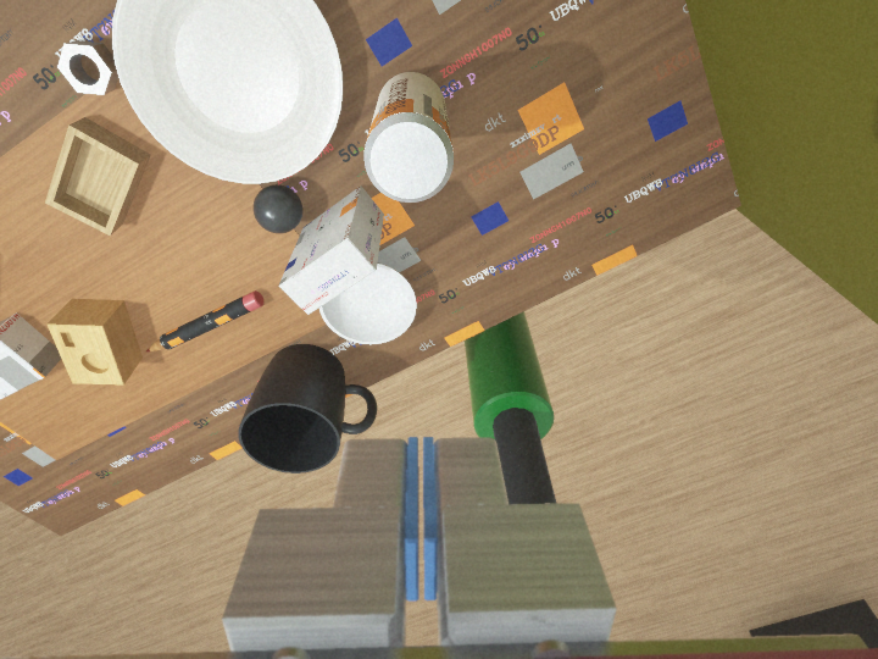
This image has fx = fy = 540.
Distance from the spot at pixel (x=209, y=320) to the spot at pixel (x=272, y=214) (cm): 14.7
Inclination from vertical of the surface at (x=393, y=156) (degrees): 90
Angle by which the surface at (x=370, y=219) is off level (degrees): 90
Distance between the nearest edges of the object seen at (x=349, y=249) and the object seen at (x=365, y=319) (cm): 0.9
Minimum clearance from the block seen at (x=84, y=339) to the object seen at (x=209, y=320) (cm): 1.0
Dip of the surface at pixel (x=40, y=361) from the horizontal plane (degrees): 90
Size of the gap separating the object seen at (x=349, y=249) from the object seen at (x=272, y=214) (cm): 0.9
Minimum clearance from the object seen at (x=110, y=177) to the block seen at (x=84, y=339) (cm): 8.2
